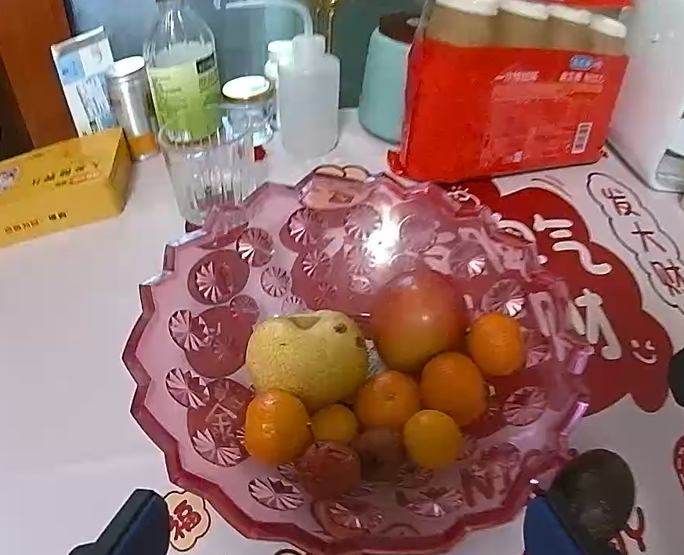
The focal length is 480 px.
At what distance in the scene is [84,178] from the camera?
409 mm

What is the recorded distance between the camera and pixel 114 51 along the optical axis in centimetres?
48.7

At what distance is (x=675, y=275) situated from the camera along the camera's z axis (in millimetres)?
422

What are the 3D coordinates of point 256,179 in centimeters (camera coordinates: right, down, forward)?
(-8.5, -10.1, 47.9)

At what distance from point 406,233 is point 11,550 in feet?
1.204

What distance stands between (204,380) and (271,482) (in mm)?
83

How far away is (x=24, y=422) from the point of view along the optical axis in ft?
0.950

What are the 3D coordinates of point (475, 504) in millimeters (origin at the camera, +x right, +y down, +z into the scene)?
(65, 108, 208)

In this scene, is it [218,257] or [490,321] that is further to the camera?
[218,257]

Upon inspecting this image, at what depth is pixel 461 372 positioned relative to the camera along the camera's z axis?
269 millimetres

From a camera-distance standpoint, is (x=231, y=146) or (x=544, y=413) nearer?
(x=544, y=413)

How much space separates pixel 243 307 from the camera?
0.335m

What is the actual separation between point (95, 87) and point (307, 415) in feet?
1.487

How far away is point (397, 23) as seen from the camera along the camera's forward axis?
46.6cm

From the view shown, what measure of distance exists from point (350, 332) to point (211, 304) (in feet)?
0.333

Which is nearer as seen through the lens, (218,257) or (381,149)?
(218,257)

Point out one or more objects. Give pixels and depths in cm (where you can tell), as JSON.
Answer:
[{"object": "yellow tin", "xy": [51, 200], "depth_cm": 40.5}, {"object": "red apple", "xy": [417, 322], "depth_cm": 28.8}, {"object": "yellow pear", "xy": [305, 357], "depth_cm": 26.6}, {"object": "drinking glass", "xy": [211, 173]}, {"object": "dark avocado", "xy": [599, 490], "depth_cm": 22.4}, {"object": "pink glass fruit bowl", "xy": [219, 275]}]

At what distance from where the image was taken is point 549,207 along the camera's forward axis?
18.65 inches
